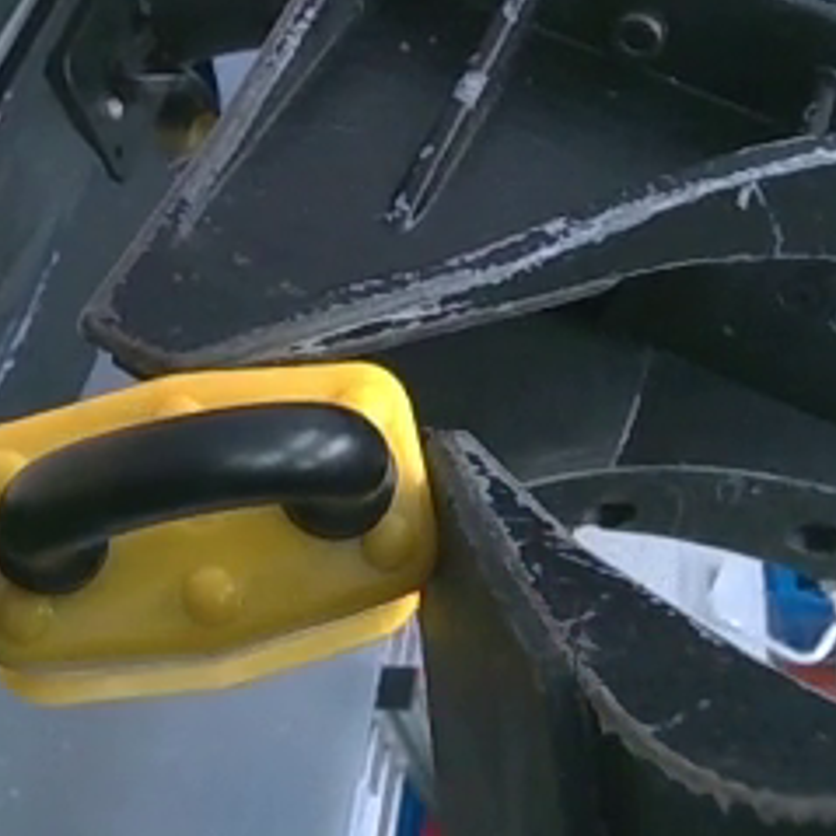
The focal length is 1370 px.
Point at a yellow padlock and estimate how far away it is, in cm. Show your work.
Pixel: (201, 599)
Edges: (171, 378), (222, 685)
Size in the image = √((222 - 171)² + (685 - 378)²) = 311 px
Actual size ≈ 3.2 cm
Distance from the camera = focal length · actual size / size in the image = 1370 · 3.2 / 311 = 14.1 cm
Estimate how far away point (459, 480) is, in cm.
11.9
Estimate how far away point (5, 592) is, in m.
0.132
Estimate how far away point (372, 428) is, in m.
0.124
